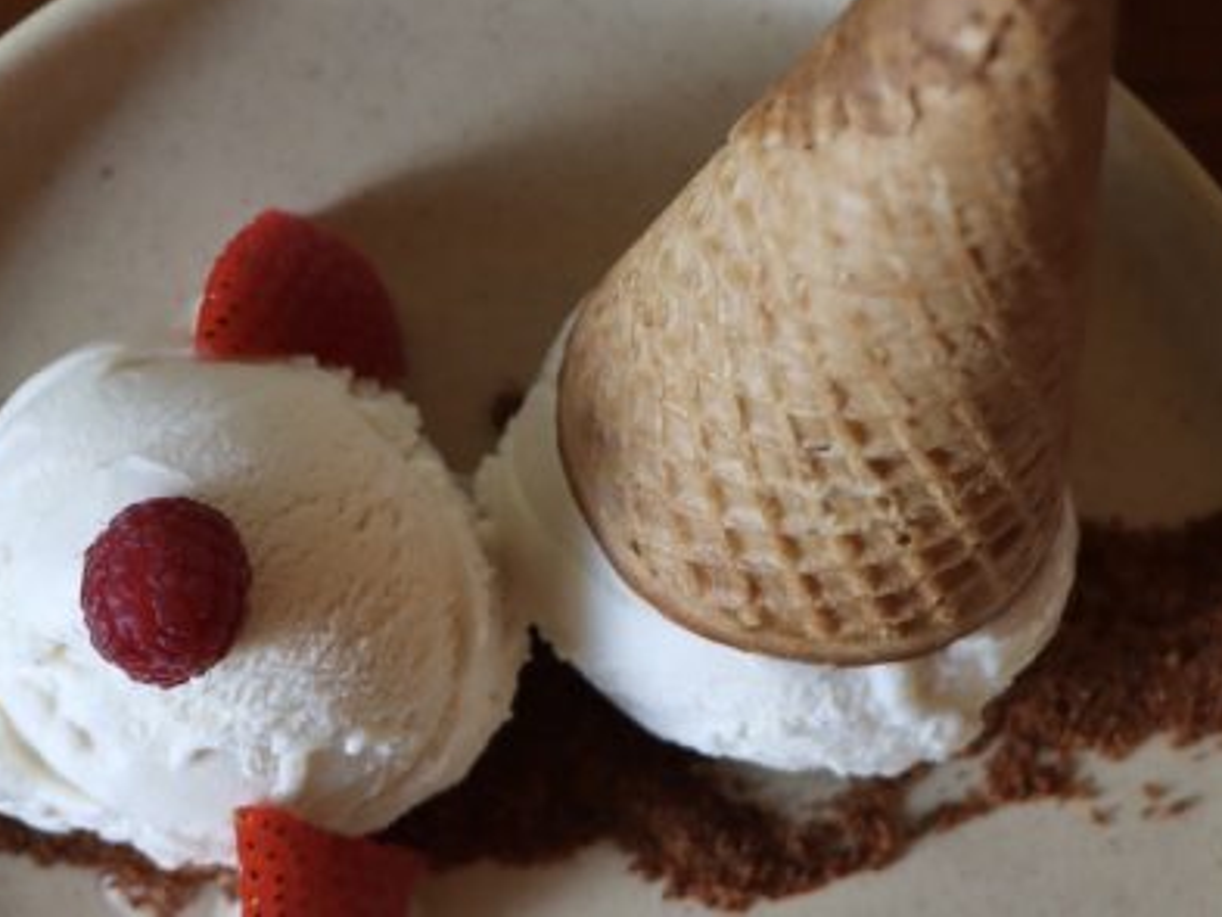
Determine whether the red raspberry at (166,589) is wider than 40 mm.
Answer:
no
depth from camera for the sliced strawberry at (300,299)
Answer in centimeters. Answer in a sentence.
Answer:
The sliced strawberry at (300,299) lies at roughly 35 cm from the camera.
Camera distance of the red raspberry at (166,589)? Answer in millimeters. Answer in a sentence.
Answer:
From where the picture was taken, the red raspberry at (166,589) is about 299 mm away.
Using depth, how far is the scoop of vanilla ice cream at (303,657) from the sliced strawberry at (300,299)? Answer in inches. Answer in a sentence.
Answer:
The distance from the scoop of vanilla ice cream at (303,657) to the sliced strawberry at (300,299) is 2 in.
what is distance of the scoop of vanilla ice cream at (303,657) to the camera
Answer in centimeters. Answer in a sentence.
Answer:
Along the camera's viewing axis, the scoop of vanilla ice cream at (303,657) is 32 cm out.
